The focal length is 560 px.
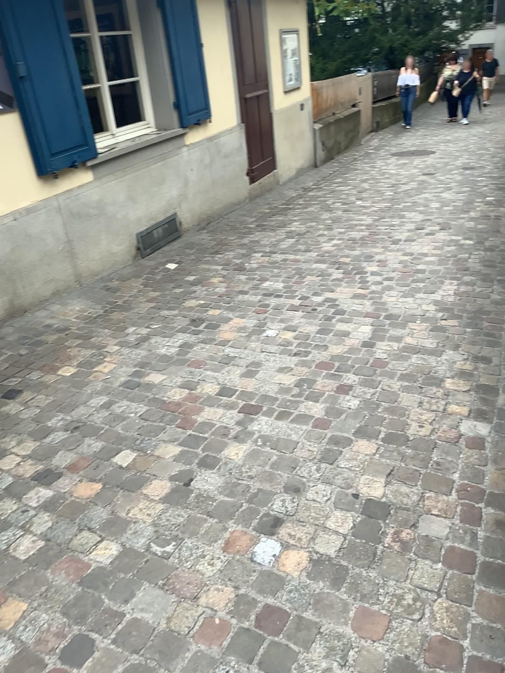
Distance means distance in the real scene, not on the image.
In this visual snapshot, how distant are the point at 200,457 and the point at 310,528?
586 mm

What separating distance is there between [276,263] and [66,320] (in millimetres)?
1715

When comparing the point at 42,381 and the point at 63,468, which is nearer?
the point at 63,468

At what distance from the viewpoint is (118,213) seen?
4594 millimetres

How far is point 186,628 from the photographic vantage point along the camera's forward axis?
1.53m

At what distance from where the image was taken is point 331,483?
203 cm

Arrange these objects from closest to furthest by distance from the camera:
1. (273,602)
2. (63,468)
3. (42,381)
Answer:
(273,602), (63,468), (42,381)

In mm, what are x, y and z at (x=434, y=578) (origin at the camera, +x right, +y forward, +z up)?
(529, 1622, -722)

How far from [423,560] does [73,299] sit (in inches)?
120

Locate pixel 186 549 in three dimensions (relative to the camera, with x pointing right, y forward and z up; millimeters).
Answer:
(-208, 1802, -709)

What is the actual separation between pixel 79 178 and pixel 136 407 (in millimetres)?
2282

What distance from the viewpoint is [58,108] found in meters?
3.70

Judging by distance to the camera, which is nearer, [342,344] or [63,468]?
[63,468]

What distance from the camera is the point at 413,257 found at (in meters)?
4.38

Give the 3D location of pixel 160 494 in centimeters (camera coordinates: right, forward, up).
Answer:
(-33, 206, -61)

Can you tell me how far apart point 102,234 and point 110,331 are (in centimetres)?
132

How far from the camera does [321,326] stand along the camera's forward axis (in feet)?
10.8

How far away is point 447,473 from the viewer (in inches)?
80.0

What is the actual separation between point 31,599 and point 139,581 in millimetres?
317

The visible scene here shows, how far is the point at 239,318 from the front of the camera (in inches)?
138

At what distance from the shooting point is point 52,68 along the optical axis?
11.9ft

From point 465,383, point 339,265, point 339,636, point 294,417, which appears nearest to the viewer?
point 339,636

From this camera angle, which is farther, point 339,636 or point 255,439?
point 255,439
